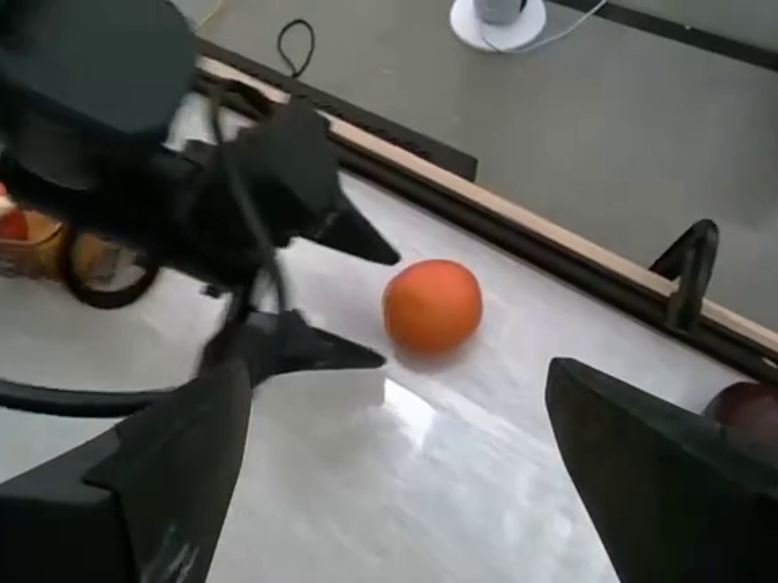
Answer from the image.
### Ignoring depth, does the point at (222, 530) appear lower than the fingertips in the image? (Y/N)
Y.

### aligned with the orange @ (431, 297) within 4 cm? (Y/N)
N

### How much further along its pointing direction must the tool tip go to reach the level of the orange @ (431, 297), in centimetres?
Still 27.4 cm.

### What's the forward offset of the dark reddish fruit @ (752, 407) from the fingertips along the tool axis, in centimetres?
Around 20.7 cm forward.

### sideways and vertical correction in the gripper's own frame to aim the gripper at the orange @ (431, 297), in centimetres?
Aligning the claw with the orange @ (431, 297) in the gripper's own frame takes 5.0 cm right and 8.5 cm down.

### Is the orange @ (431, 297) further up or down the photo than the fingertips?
In the photo, the orange @ (431, 297) appears further up.

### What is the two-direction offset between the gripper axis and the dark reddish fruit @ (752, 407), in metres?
It's 0.261 m right and 0.139 m down in the gripper's frame.

